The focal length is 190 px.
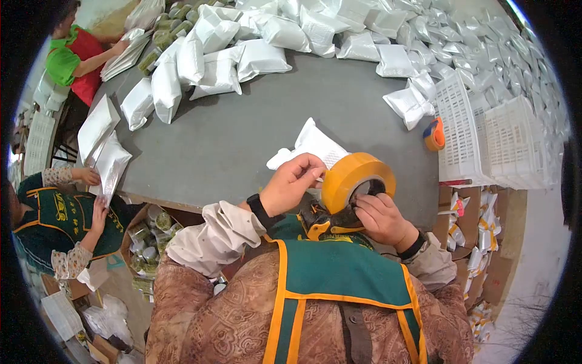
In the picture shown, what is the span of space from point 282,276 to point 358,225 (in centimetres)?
19.9

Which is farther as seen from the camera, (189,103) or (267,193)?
(189,103)

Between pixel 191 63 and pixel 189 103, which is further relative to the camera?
pixel 189 103

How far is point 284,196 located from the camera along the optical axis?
0.298m

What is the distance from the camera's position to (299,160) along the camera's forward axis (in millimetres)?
305

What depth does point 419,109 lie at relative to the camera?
1.938 feet

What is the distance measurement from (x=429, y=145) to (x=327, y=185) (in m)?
0.661

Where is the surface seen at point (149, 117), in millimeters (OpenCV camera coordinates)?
(-591, -267, 565)

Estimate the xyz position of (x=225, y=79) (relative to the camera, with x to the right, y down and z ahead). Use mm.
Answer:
(-225, -349, 530)

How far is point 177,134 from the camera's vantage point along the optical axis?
1.921ft

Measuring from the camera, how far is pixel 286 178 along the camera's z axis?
0.296m

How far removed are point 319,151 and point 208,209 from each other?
1.156ft

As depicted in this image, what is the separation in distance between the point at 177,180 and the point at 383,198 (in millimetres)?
626

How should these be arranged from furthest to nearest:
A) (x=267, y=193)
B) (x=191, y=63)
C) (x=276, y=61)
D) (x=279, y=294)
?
(x=276, y=61) → (x=191, y=63) → (x=267, y=193) → (x=279, y=294)

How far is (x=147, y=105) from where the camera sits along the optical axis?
514 mm

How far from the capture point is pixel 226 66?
0.521 metres

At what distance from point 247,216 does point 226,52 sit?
23.16 inches

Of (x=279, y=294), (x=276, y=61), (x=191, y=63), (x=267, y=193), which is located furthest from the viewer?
(x=276, y=61)

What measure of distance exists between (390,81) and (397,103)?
5.13 inches

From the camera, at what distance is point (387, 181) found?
0.318m

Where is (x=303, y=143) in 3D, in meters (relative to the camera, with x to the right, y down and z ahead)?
(0.032, -0.112, 0.535)

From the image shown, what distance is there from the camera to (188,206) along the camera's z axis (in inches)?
22.94
